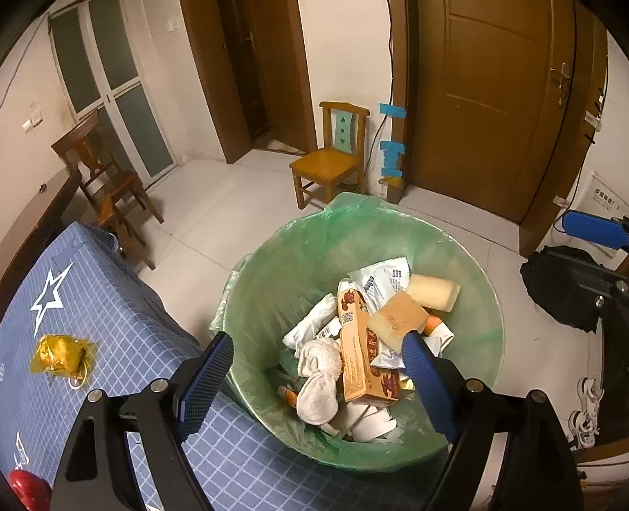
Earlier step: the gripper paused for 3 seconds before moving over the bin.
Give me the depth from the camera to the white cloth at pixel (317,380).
218 millimetres
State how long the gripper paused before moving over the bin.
The gripper paused for 3 seconds.
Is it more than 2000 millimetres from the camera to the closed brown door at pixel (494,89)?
no
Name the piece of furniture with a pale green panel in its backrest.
A small wooden chair
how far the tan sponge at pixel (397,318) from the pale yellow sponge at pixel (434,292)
52 millimetres
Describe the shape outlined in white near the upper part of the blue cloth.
It is a white outlined star with long, narrow points.
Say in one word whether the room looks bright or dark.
Bright
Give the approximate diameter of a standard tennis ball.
About 6.7 centimetres
